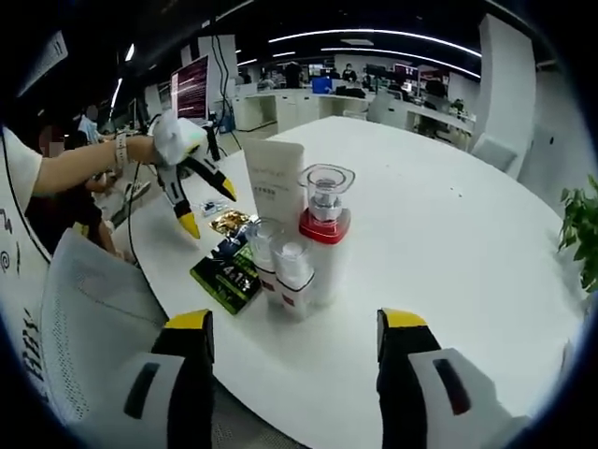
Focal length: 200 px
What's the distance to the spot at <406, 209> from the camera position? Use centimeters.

approximately 35.9 centimeters

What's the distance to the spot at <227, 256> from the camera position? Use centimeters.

approximately 29.4 centimeters

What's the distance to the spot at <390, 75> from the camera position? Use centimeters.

approximately 324.4 centimeters

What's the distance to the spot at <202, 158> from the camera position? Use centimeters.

approximately 30.5 centimeters

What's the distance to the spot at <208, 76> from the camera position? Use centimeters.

approximately 42.6 centimeters

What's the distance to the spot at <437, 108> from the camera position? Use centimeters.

approximately 213.6 centimeters

